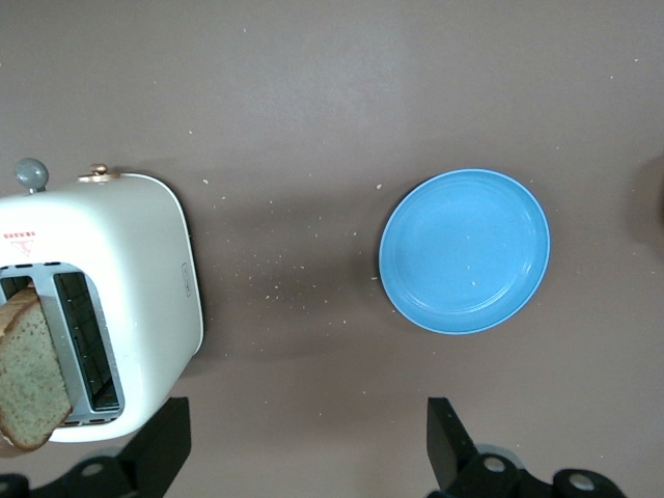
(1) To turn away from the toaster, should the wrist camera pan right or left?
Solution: Right.
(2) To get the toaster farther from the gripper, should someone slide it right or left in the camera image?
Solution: Left.
